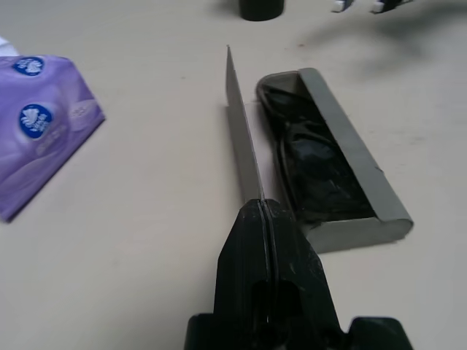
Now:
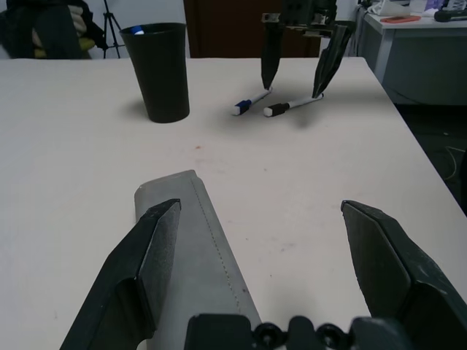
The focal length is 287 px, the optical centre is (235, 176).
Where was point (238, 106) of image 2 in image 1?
[340, 0]
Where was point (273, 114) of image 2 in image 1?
[383, 10]
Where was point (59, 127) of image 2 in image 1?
[149, 27]
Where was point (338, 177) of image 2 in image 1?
out of view
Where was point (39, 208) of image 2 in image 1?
[155, 99]
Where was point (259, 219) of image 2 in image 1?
[381, 116]
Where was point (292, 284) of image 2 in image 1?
[425, 175]
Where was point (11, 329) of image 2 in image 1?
[165, 192]
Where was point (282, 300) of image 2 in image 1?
[415, 187]
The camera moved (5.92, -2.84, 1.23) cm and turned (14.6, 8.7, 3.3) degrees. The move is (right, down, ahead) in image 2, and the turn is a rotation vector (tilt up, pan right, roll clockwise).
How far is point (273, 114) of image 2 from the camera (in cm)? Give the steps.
Match in image 1: (383, 10)
Lens distortion: small
Without the rotation = (383, 10) rotated by (-14.6, -8.7, -3.3) degrees = (314, 97)
Disparity in x = 314 − 273 = 41 px
Pixels from centre = 314 − 235 = 79 px
Depth = (focal length × move right − pixels from centre × move ahead) / disparity = (287 × 5.92 − 79 × 1.23) / 41 = (1699.04 − 97.17) / 41 = 1601.87 / 41 = 39.1 cm
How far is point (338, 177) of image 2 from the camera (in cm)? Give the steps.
Match in image 1: out of view, so can't triangulate
Depth by eye ≈ 27.5 cm
